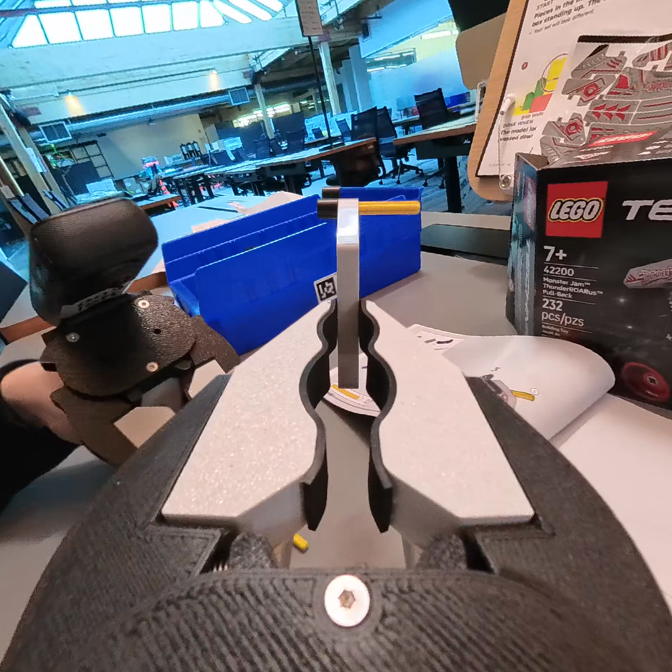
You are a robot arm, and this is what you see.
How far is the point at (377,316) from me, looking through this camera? About 0.119 metres.
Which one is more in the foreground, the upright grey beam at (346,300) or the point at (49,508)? That's the upright grey beam at (346,300).
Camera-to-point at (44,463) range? Its depth is about 0.275 metres.
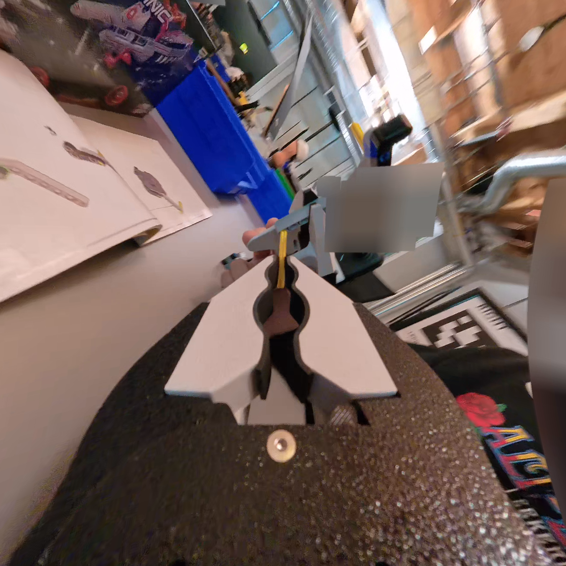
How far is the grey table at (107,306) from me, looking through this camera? About 0.157 metres.
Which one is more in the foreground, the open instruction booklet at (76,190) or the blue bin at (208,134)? That's the open instruction booklet.
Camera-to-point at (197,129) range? Its depth is about 0.417 metres.
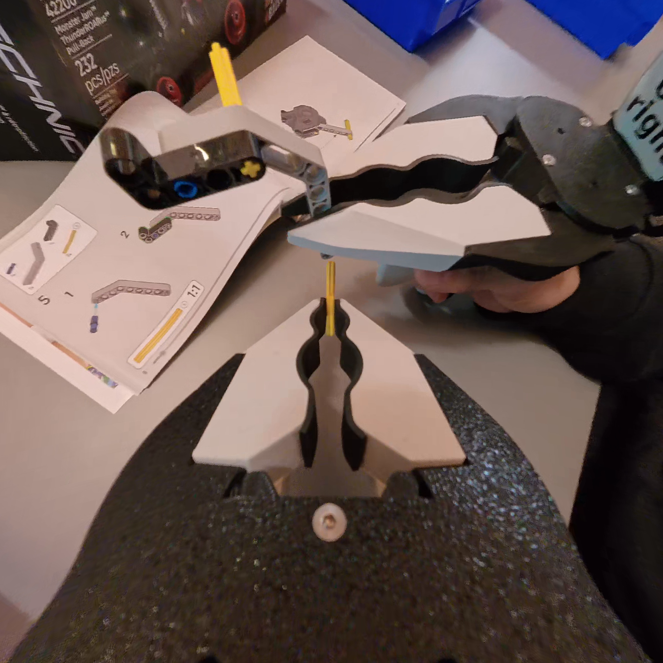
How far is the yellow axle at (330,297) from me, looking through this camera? About 0.138 metres.
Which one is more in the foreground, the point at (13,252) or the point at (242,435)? That's the point at (242,435).
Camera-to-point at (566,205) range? Its depth is about 0.114 metres.
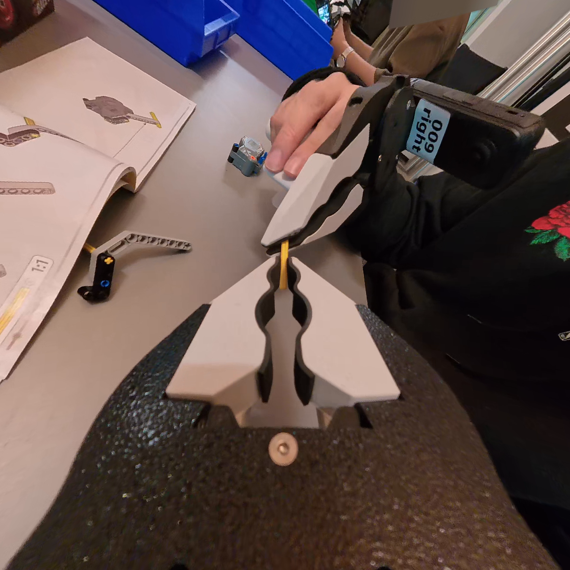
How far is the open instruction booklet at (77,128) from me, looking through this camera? About 0.217 metres.
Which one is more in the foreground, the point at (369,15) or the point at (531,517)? That's the point at (531,517).
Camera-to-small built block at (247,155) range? Its depth is about 0.300 metres.
